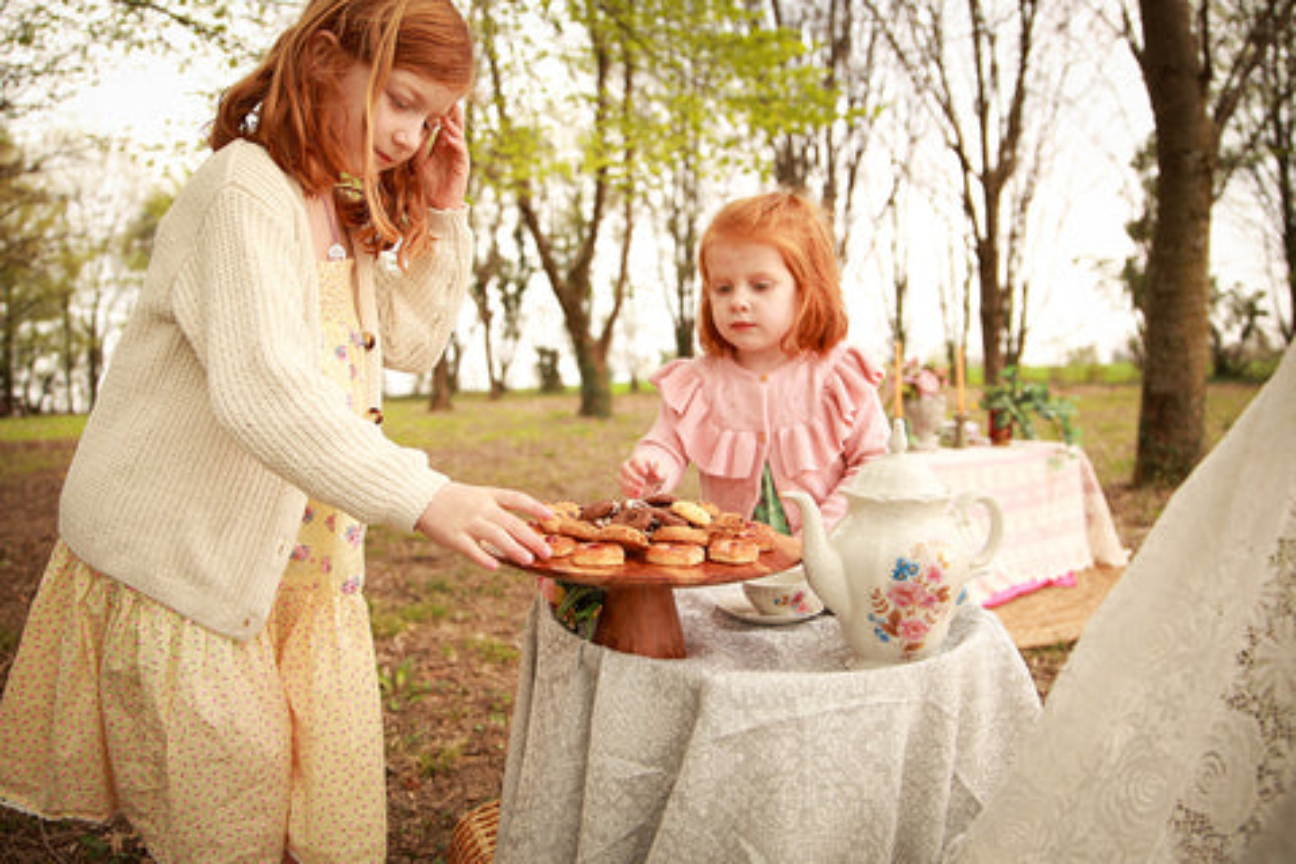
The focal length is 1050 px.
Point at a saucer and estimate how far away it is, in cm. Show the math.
Location: (754, 614)
Endpoints: (716, 603), (819, 614)
Size in the image = √((819 - 716)² + (614 - 603)²) = 104 px
Physical size ≈ 12.8 cm
Distance from the camera = focal length · physical size / size in the image = 1050 · 12.8 / 104 = 129.2 cm
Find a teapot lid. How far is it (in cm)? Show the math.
Location: (897, 473)
Endpoints: (859, 471), (946, 487)
Size in the image = √((946 - 859)² + (487 - 471)²) = 88 px
Physical size ≈ 9.0 cm
Distance from the camera = focal length · physical size / size in the image = 1050 · 9.0 / 88 = 107.4 cm
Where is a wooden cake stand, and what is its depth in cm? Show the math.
Location: (654, 595)
Endpoints: (522, 568), (800, 560)
Size in the image = √((800 - 522)² + (568 - 560)²) = 278 px
Physical size ≈ 28.6 cm
Distance from the camera = focal length · physical size / size in the image = 1050 · 28.6 / 278 = 108.0 cm
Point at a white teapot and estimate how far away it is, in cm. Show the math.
Location: (895, 554)
Endpoints: (870, 665), (903, 422)
Size in the image = √((903 - 870)² + (665 - 422)²) = 245 px
Physical size ≈ 24.8 cm
Distance from the camera = focal length · physical size / size in the image = 1050 · 24.8 / 245 = 106.3 cm
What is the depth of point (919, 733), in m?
1.01
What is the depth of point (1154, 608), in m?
0.87
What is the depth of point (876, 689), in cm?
97.3
